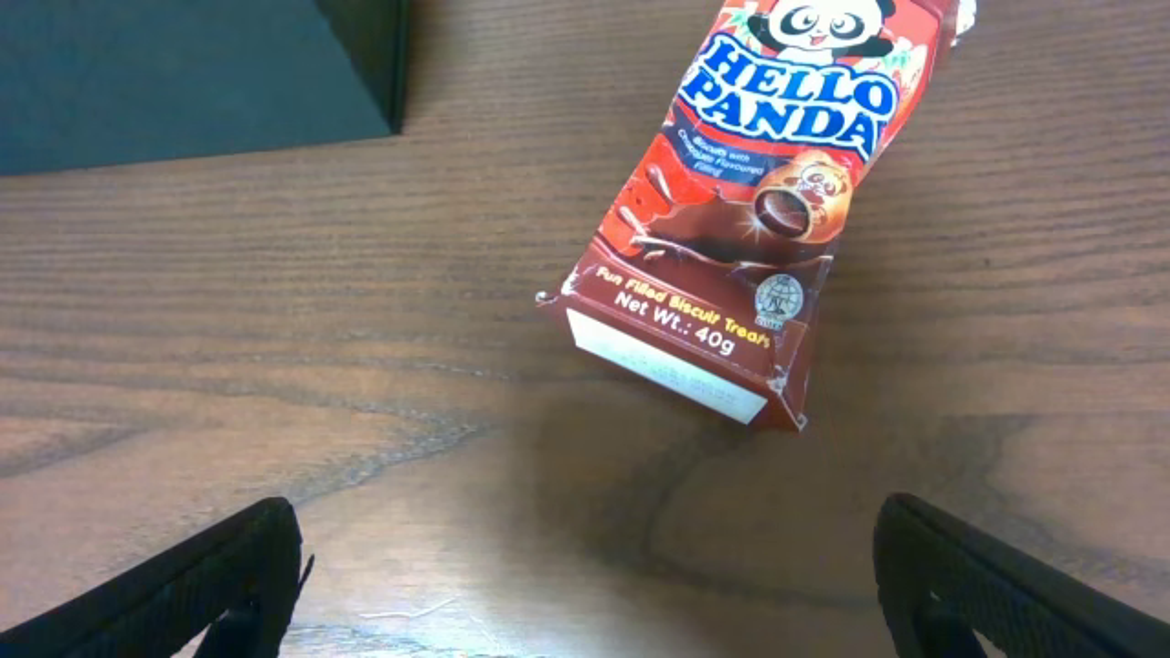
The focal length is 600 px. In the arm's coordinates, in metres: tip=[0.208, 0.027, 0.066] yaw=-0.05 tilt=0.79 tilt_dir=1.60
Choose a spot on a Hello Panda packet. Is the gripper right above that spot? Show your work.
Hello Panda packet: at (684, 300)
Going straight down, the gripper lands at: (600, 546)
Error right in the picture ≈ 0.022 m
Error up in the picture ≈ 0.055 m
Picture right, in the arm's axes = (cos(yaw), sin(yaw)) = (cos(-0.05), sin(-0.05)) = (0.999, -0.050)
Picture up, in the arm's axes = (-sin(yaw), cos(yaw)) = (0.050, 0.999)
Move = error right × picture right + error up × picture up = 0.022 × (0.999, -0.050) + 0.055 × (0.050, 0.999) = (0.025, 0.054) m
New position = tip + move = (0.208, 0.027) + (0.025, 0.054) = (0.233, 0.081) m
Length of the move = √(0.025² + 0.054²) = 0.060 m
Lined up (within 0.02 m)? 0.060 ≥ 0.02, so no
